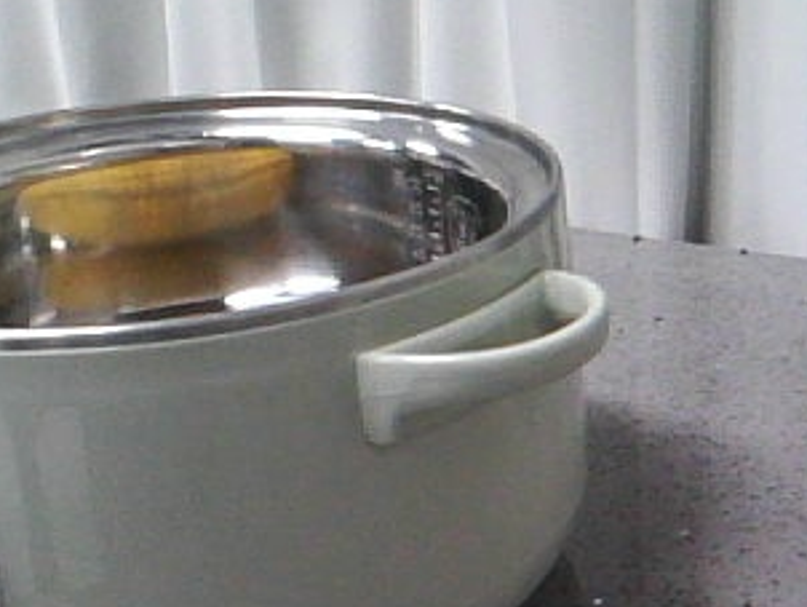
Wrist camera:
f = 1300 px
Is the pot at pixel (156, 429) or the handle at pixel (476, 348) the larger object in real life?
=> pot
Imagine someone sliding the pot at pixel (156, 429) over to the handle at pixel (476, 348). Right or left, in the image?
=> right
